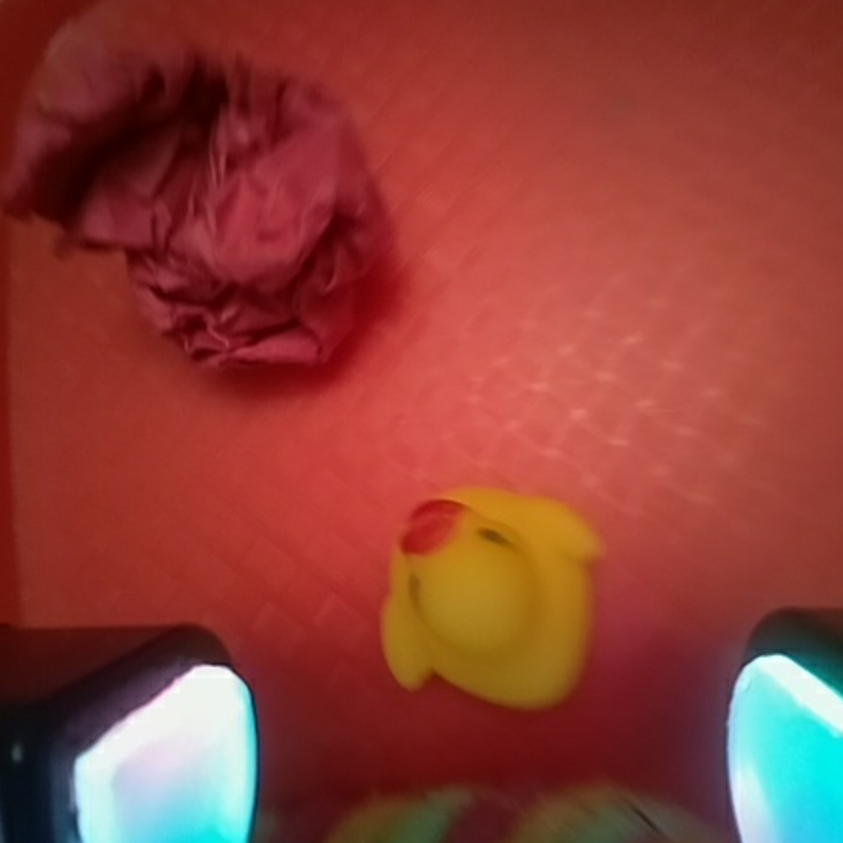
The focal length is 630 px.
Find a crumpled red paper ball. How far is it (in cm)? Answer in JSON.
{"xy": [205, 199], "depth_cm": 9.2}
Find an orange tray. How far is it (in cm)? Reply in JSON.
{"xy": [802, 266], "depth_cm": 11.4}
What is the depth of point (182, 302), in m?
0.098
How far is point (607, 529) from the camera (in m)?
0.110
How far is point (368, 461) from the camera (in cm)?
11.6
